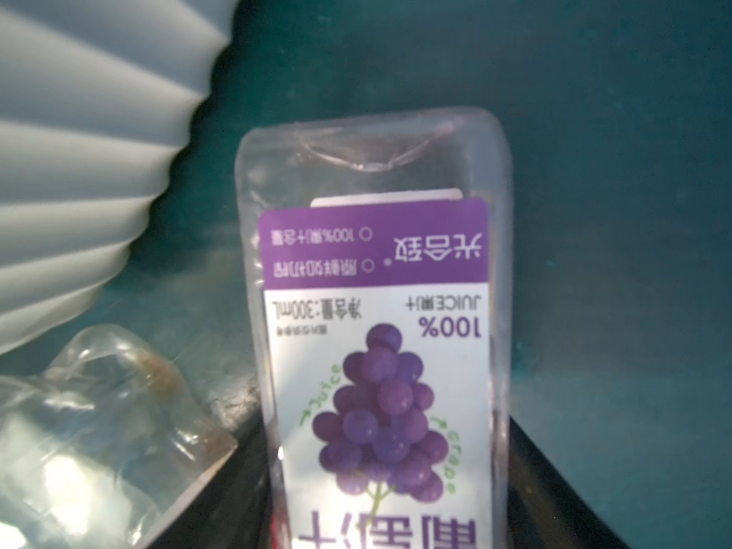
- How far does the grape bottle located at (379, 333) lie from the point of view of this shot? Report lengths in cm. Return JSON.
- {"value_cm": 6.7}
